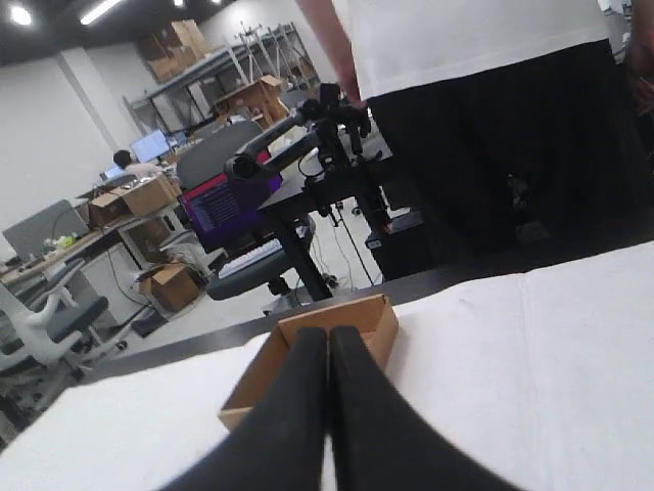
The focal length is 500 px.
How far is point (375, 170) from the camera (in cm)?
111.4
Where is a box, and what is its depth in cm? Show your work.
Pixel: (169, 283)
Endpoints: (154, 297), (191, 278)
Span in pixels = sqrt((191 - 154)^2 + (297 - 278)^2) = 42 px
Physical span: about 25.8 cm
Distance = focal length * physical span / span in pixels = 500 * 25.8 / 42 = 307.1 cm
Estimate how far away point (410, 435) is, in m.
0.07
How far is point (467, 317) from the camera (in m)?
0.52
